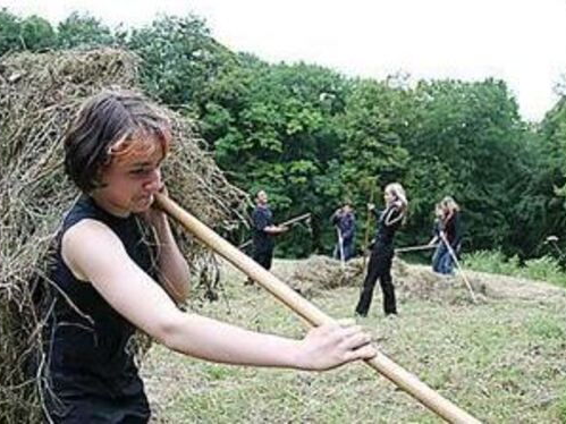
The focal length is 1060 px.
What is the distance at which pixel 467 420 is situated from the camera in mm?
2173

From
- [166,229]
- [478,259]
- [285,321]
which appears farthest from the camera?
[478,259]

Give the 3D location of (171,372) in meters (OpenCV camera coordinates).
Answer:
(-0.75, 1.08, 7.12)

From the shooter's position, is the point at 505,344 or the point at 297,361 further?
the point at 505,344

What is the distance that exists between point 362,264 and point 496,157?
29.1 m

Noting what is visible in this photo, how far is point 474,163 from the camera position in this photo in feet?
142

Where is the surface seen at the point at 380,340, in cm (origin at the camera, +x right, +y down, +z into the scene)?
(78, 103, 847)

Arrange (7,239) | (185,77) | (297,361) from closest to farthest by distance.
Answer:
(297,361) → (7,239) → (185,77)

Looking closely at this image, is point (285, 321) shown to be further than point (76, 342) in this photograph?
Yes

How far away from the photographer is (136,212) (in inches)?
87.8

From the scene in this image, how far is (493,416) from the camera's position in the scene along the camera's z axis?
567 centimetres

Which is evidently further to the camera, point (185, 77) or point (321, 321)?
point (185, 77)

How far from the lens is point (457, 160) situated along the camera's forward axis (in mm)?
43100

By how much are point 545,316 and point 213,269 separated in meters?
6.80

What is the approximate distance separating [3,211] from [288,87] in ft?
136

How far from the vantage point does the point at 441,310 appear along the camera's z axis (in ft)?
39.2

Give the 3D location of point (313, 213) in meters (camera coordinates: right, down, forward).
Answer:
(1.15, 0.06, 39.49)

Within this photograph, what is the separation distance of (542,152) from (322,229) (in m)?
10.9

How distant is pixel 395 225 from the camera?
1057cm

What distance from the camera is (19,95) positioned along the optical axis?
3.58 meters

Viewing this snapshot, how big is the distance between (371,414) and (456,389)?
2.36 ft

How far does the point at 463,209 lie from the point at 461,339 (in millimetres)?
34286

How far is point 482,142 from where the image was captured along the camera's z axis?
43.4m
